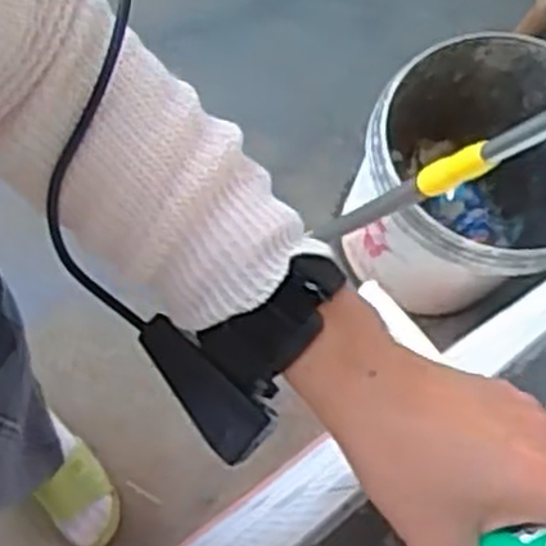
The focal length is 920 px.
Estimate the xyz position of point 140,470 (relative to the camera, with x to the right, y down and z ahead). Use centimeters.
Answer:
(-20.1, 29.7, 139.5)

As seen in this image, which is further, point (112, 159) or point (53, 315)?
point (53, 315)

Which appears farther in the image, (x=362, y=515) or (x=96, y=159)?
(x=362, y=515)

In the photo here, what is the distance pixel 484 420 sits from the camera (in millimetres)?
372

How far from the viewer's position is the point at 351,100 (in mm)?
1546

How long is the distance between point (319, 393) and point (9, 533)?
113.0cm

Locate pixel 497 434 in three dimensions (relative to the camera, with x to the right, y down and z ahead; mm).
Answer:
(84, 61, 369)

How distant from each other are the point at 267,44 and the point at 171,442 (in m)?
0.71

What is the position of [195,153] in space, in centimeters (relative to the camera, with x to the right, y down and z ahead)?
(-3.2, -4.9, 37.4)

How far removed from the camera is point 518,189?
147.4cm

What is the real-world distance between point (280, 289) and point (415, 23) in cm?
130.7

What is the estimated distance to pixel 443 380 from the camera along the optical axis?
1.266ft

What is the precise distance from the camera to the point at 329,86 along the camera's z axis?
5.113ft

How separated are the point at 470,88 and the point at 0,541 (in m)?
0.96

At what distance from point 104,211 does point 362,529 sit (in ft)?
0.74

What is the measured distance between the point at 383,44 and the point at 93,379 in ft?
2.42

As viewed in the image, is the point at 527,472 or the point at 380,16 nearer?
the point at 527,472

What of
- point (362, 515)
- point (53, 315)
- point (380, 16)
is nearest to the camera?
point (362, 515)

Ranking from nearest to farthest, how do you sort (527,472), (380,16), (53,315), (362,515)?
(527,472) < (362,515) < (53,315) < (380,16)

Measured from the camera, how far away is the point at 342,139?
1549 millimetres

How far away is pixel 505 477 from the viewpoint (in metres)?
0.36

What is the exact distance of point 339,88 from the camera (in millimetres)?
1551

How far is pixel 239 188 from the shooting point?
0.38 metres
